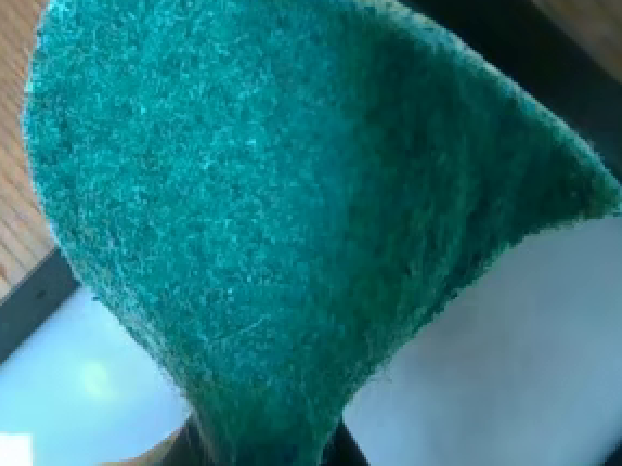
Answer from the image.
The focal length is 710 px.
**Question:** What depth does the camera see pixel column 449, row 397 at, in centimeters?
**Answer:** 24.8 cm

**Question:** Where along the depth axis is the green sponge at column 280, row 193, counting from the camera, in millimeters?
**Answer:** 75 mm

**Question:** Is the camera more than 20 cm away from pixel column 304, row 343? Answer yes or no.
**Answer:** No

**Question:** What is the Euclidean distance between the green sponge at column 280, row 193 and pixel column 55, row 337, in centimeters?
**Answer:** 18.6 cm

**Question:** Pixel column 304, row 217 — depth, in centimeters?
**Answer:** 7.5 cm

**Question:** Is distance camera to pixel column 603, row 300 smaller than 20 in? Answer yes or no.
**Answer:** Yes

